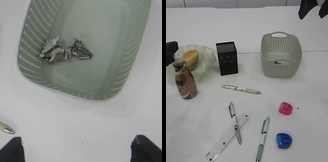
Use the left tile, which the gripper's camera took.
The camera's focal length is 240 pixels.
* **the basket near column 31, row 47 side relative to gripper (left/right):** left
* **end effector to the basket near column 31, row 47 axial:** 26 centimetres
